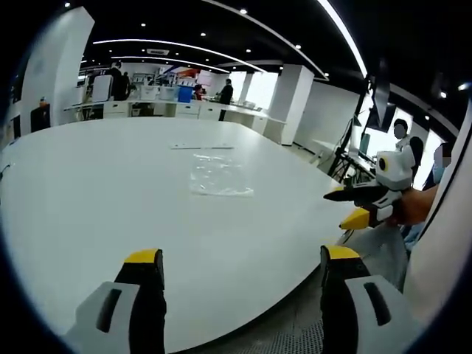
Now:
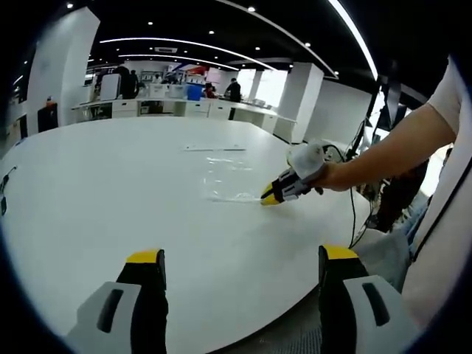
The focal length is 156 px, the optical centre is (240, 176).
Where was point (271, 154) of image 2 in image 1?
[261, 153]
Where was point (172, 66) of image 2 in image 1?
[163, 68]
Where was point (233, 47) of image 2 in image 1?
[224, 49]
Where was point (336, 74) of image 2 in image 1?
[326, 75]
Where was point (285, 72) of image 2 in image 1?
[276, 74]
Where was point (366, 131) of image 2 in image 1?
[355, 130]
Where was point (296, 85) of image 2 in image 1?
[286, 87]
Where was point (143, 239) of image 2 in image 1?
[134, 233]
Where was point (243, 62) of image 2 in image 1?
[234, 64]
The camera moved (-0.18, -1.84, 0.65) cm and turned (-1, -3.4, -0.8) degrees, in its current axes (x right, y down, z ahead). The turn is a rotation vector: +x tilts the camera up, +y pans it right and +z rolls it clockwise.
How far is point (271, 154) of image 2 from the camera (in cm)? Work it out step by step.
Same point in image 1: (261, 153)
Lens distortion: small
Without the rotation = (261, 153) rotated by (1, 3.4, 0.8) degrees = (271, 150)
Parallax in y = 150 − 154 = -4 px, too small to triangulate
Estimated depth ≈ 75.3 cm
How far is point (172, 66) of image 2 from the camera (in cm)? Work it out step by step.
Same point in image 1: (163, 68)
Lens distortion: too large to triangulate
Estimated depth ≈ 485.1 cm
